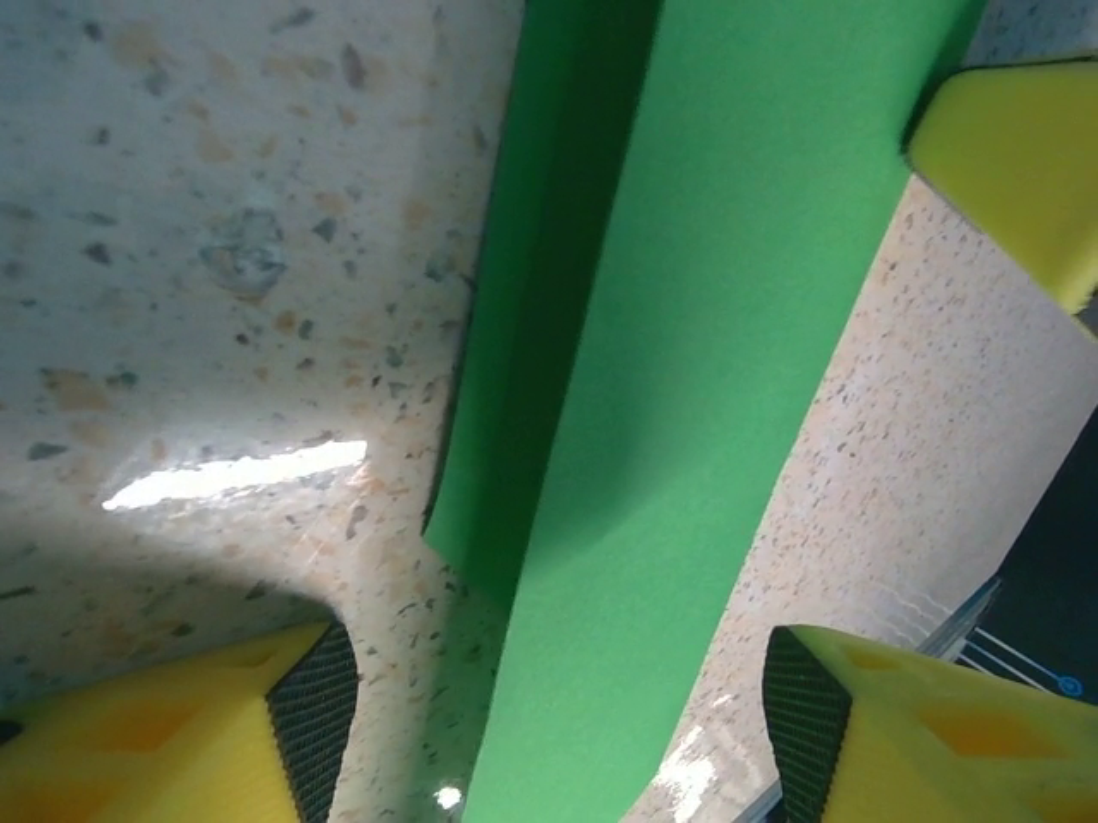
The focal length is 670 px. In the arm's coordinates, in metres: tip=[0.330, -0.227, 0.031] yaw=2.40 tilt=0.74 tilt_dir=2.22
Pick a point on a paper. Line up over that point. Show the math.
Paper: pixel (687, 343)
Going straight down, the gripper lands at: (525, 624)
Gap right in the picture ≈ 0.032 m
Gap up in the picture ≈ 0.035 m
Picture right, in the arm's axes = (cos(yaw), sin(yaw)) = (cos(2.40), sin(2.40)) = (-0.737, 0.675)
Picture up, in the arm's axes = (-sin(yaw), cos(yaw)) = (-0.675, -0.737)
Move = gap right * picture right + gap up * picture up = 0.032 * (-0.737, 0.675) + 0.035 * (-0.675, -0.737) = (-0.047, -0.004) m
Target = tip + move = (0.330, -0.227) + (-0.047, -0.004) = (0.283, -0.231) m
Length of the move = sqrt((-0.047)^2 + (-0.004)^2) = 0.047 m
Already lined up (within 0.02 m)? 0.047 >= 0.02, so no
